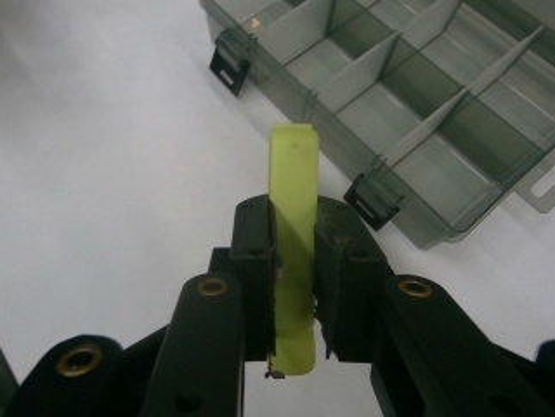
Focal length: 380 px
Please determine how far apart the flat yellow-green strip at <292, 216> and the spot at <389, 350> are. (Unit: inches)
About 1.4 inches
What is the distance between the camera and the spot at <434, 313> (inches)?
About 2.6 inches
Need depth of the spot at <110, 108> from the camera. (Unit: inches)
About 9.2 inches
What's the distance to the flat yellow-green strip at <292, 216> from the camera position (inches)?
About 3.6 inches
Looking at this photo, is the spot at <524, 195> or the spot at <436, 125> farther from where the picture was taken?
The spot at <436, 125>
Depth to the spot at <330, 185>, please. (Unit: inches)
About 8.7 inches
